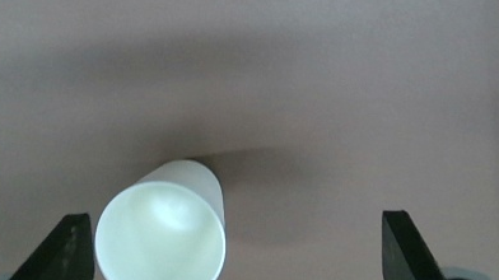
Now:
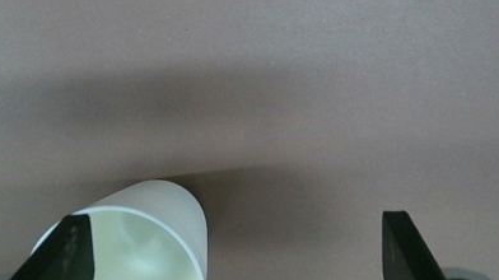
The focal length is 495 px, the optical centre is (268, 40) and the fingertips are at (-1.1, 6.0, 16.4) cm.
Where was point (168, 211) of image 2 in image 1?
[192, 181]
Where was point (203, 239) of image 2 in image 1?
[219, 201]
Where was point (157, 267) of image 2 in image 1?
[186, 223]
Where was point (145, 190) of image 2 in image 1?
[174, 167]
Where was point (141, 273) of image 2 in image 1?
[174, 227]
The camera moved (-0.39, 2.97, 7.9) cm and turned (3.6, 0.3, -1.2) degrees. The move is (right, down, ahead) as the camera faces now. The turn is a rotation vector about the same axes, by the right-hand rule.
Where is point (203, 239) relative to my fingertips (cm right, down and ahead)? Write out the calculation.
In image 1: (219, 201)
Lens distortion: small
With the camera's turn undone = (219, 201) rotated by (-3.6, -0.3, 1.2) degrees = (211, 235)
Parallax in x = 211 - 203 = 8 px, too small to triangulate
Depth by eye ≈ 24.1 cm
Right of the camera = (x - centre x) × depth / focal length = (203 - 268) × 24.1 / 495 = -3.2 cm
Down from the camera = (y - centre y) × depth / focal length = (239 - 40) × 24.1 / 495 = 9.7 cm
Offset = (right, down, depth) - fingertips = (-3.2, 9.7, 24.1) - (-1.1, 6.0, 16.4) = (-2.1, 3.7, 7.7) cm
Would closing now pinch that exact spot? no
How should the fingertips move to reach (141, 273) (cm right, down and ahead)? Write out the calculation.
In image 1: (174, 227)
Lens distortion: small
With the camera's turn undone = (174, 227) rotated by (-3.6, -0.3, 1.2) degrees = (164, 262)
Parallax in x = 164 - 141 = 23 px
Pixels from centre = 164 - 268 = -104 px
Depth = (focal length × move right - pixels from centre × move ahead) / parallax = (495 × (-0.39) - (-104) × 7.9) / 23 = (-193.05 - (-821.6)) / 23 = 628.55 / 23 = 27.3 cm
Right of the camera ≈ -7.1 cm
Down from the camera ≈ 13.0 cm
Offset = (right, down, depth) - fingertips = (-7.1, 13.0, 27.3) - (-1.1, 6.0, 16.4) = (-6.0, 7.0, 10.9) cm
Would closing now pinch that exact spot? no
